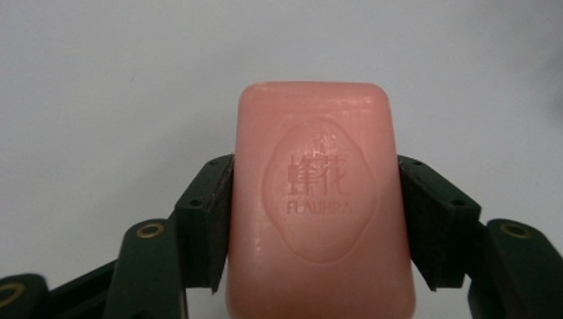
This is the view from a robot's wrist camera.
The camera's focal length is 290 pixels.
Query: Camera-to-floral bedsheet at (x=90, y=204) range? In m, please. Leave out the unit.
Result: No floral bedsheet in this image
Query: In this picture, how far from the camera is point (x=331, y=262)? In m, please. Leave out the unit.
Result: 0.071
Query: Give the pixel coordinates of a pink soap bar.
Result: (x=320, y=205)
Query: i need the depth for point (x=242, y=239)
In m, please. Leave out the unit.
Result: 0.074
